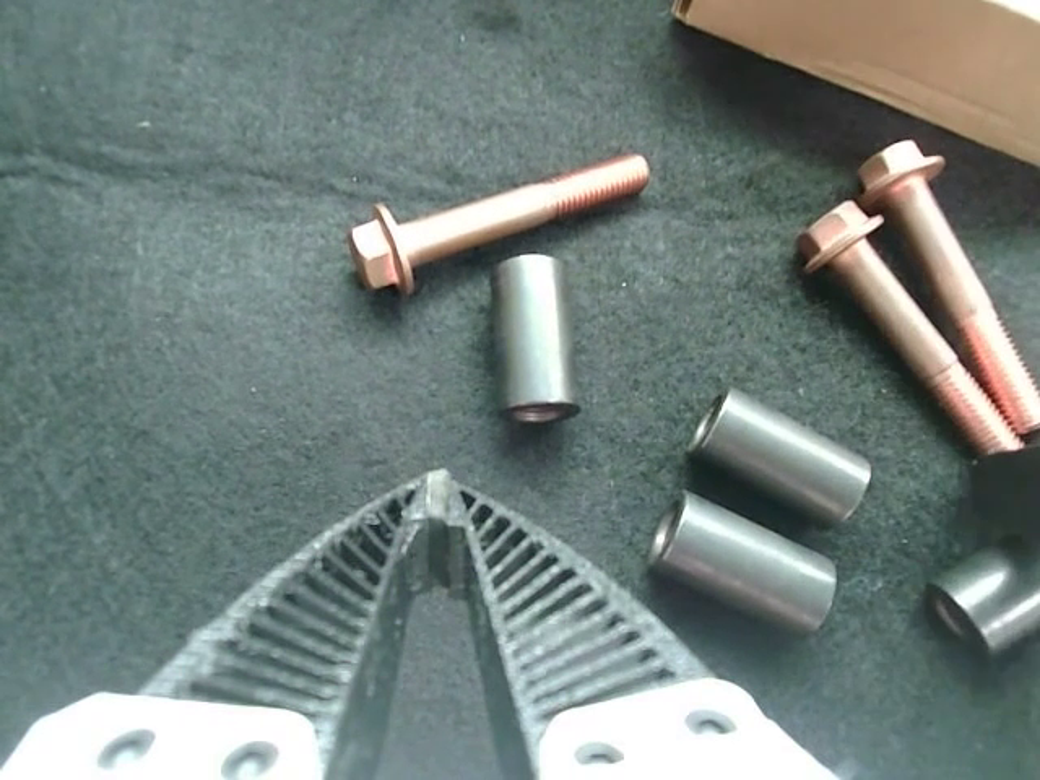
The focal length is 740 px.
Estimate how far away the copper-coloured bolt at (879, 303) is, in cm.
17.6
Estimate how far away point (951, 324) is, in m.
0.184
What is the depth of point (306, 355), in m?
0.165
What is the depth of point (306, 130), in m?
0.178
